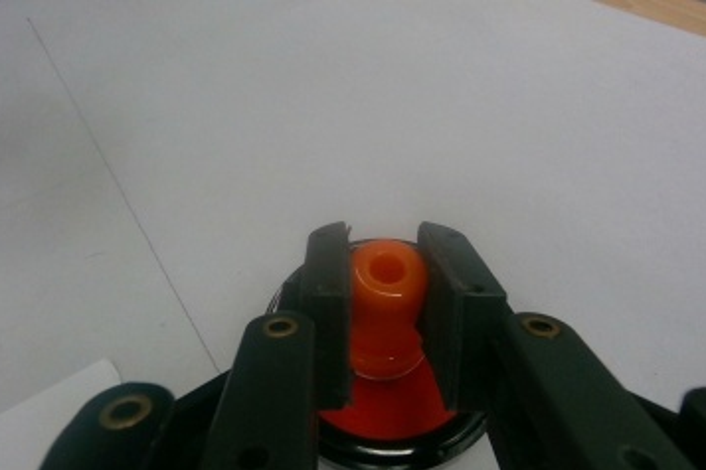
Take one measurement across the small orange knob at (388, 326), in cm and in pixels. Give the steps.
Actual size ≈ 3.0 cm
Endpoints: (387, 378), (390, 242)
Apparent size = √((390 − 387)² + (378 − 242)²) = 136 px
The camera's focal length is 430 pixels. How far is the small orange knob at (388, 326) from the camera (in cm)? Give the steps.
Depth = focal length × actual size ÷ apparent size = 430 × 3.0 ÷ 136 = 9.5 cm
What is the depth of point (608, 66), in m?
0.22
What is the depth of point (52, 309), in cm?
14.5
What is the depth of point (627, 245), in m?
0.15
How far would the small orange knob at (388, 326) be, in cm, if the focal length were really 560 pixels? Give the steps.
Depth = focal length × actual size ÷ apparent size = 560 × 3.0 ÷ 136 = 12.4 cm
